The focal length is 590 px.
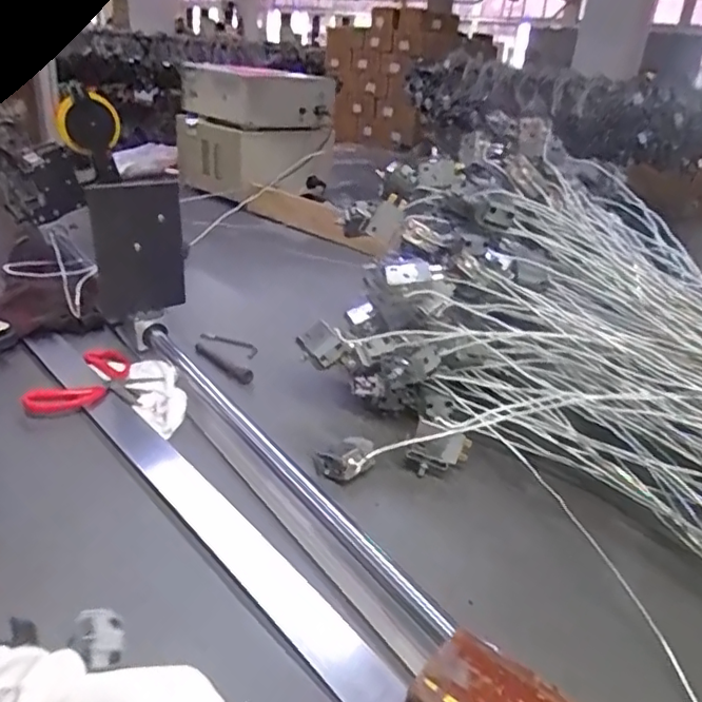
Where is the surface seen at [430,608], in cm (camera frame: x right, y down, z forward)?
(5.1, 16.6, 38.3)

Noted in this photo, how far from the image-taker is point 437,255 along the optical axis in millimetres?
635

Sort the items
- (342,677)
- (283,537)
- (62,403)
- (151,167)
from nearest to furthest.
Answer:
(342,677), (283,537), (62,403), (151,167)

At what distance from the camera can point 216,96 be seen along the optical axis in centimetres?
134.0

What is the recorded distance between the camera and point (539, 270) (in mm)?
642

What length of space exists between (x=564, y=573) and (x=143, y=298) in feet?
1.678

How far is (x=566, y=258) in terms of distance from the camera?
646mm

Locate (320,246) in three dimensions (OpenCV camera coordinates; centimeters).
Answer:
(-6.0, -21.1, 119.4)

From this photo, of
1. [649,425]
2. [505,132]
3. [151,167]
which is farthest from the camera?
[151,167]

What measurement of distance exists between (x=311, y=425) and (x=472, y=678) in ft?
1.333

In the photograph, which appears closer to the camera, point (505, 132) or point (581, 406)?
point (581, 406)

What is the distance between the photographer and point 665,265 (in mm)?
653

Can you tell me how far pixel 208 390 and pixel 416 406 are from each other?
0.718 feet

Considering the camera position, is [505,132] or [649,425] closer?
[649,425]

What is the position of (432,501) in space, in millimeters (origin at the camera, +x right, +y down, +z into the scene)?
(75, 137, 542)

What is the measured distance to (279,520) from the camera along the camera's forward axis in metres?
0.487

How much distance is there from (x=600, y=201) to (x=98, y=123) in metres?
0.792

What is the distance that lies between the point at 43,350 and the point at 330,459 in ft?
1.273

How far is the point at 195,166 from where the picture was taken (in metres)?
1.423

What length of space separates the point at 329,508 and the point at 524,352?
0.268 meters

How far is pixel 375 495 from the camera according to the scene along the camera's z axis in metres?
0.534

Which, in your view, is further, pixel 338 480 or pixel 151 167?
pixel 151 167

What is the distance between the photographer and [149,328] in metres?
0.696
